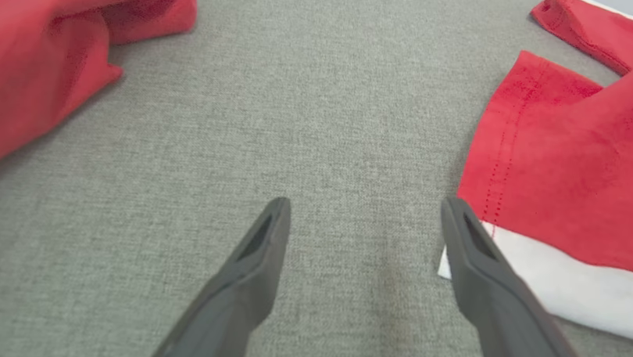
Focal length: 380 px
**Question:** Depth of the spot at pixel (239, 24) from the viewer?
A. 47.8 cm
B. 22.7 cm
**Answer:** B.

**Question:** the spot at pixel (461, 210) or the spot at pixel (62, 97) nearer to camera
A. the spot at pixel (461, 210)
B. the spot at pixel (62, 97)
**Answer:** A.

**Question:** need distance the spot at pixel (159, 226) to the spot at pixel (461, 210)
A. 5.2 cm
B. 10.6 cm
**Answer:** B.

